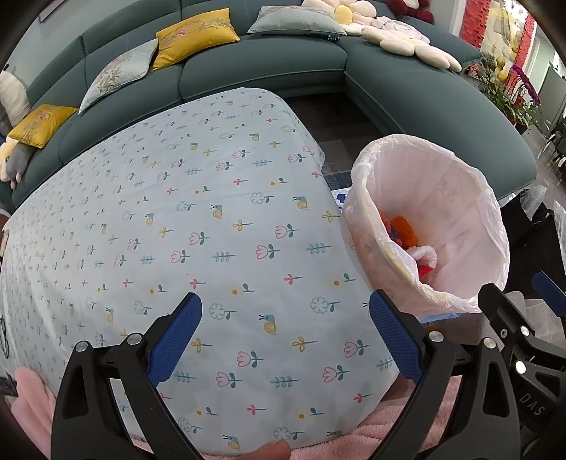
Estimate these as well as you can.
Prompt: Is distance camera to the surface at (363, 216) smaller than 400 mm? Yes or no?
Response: Yes.

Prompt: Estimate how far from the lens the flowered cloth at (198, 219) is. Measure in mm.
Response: Approximately 242 mm.

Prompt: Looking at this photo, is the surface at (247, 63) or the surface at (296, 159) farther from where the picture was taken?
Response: The surface at (247, 63) is further away.

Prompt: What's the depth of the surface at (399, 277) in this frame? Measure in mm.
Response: 181 mm or so.

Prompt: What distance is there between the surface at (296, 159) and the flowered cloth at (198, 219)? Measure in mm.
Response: Roughly 147 mm.

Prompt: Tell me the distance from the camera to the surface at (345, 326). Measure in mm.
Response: About 182 mm from the camera.

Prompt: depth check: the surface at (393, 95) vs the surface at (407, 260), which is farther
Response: My answer is the surface at (393, 95).

